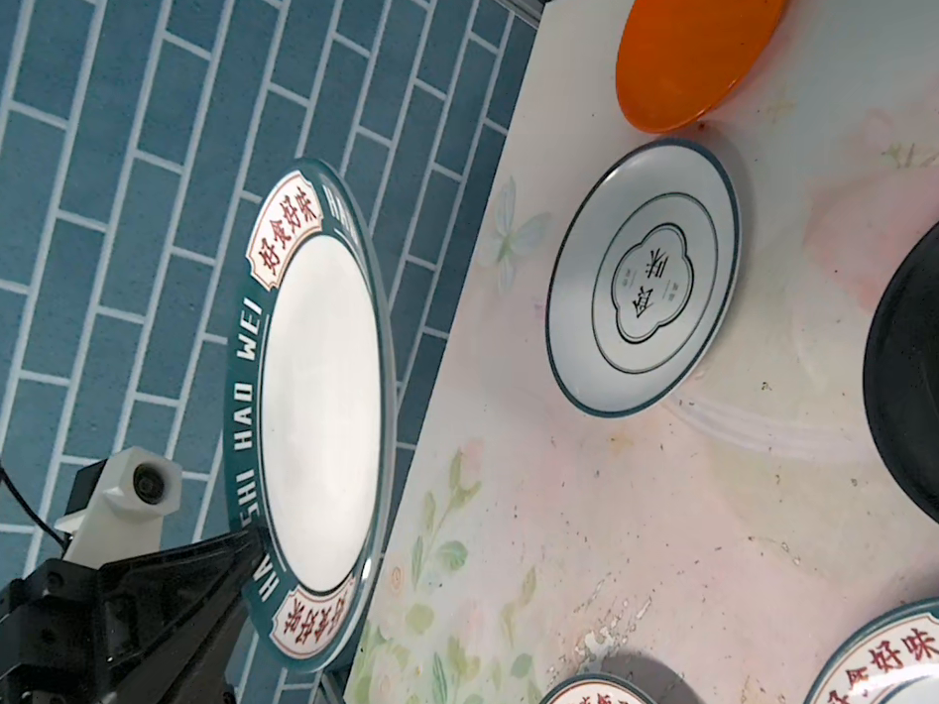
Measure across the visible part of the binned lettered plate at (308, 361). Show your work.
Physical size: about 17.4 cm
Edge pixels: (301, 668), (317, 163)
Size in the image = sqrt((317 - 301)^2 + (668 - 163)^2) = 505 px
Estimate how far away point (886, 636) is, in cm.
28.6
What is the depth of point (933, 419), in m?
0.29
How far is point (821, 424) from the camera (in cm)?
34.8
